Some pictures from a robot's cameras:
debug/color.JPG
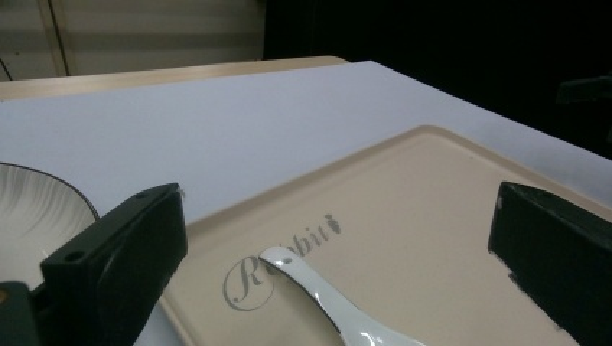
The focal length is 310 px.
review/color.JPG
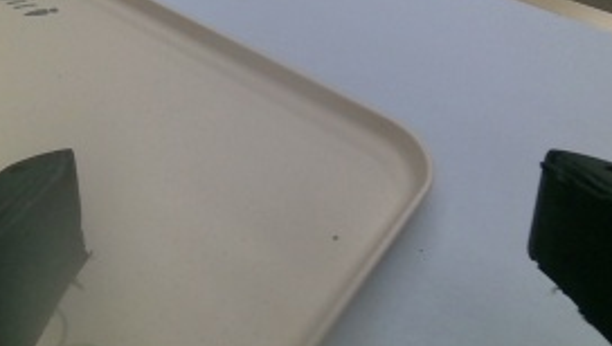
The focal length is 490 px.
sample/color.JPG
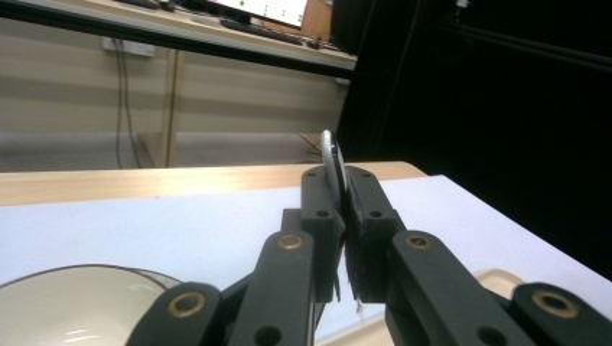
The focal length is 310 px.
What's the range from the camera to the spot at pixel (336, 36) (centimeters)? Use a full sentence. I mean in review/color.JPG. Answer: Looking through the camera, the spot at pixel (336, 36) is about 31 centimeters away.
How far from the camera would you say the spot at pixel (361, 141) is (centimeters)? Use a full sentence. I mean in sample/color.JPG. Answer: The estimated depth of the spot at pixel (361, 141) from the camera is 154 centimeters.
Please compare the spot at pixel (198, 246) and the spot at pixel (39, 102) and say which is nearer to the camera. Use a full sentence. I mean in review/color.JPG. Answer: Of the spot at pixel (198, 246) and the spot at pixel (39, 102), the camera is closer to the spot at pixel (198, 246).
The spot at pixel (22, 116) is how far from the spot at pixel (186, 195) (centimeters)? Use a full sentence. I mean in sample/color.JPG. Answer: A straight line from the spot at pixel (186, 195) to the spot at pixel (22, 116) would be 108 centimeters long.
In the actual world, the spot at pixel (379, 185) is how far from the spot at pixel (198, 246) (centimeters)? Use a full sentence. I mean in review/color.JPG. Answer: The spot at pixel (379, 185) and the spot at pixel (198, 246) are 8 centimeters apart.
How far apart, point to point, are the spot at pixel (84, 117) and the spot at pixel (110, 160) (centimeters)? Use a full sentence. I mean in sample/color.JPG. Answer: The spot at pixel (84, 117) and the spot at pixel (110, 160) sit about 18 centimeters from each other.
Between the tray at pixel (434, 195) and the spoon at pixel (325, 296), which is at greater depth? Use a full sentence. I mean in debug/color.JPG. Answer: Of the tray at pixel (434, 195) and the spoon at pixel (325, 296), the one with the larger depth is the tray.
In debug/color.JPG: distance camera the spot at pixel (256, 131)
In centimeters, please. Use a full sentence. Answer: The image puts the spot at pixel (256, 131) at a depth of 32 centimeters.
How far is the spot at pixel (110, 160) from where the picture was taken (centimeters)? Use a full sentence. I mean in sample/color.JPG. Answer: Relative to the camera, the spot at pixel (110, 160) sits at a depth of 121 centimeters.
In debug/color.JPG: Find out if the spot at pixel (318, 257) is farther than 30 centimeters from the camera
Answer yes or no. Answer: no
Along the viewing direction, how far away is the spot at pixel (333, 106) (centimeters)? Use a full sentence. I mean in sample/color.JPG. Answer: Looking through the camera, the spot at pixel (333, 106) is about 177 centimeters away.
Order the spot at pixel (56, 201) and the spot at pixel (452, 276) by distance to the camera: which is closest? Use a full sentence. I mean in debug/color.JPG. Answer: Between the spot at pixel (56, 201) and the spot at pixel (452, 276), the one more in the foreground is the spot at pixel (56, 201).
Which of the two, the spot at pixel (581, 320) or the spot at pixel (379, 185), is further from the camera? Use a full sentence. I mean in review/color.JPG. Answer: Given the spot at pixel (581, 320) and the spot at pixel (379, 185), the farther one from the lens is the spot at pixel (379, 185).
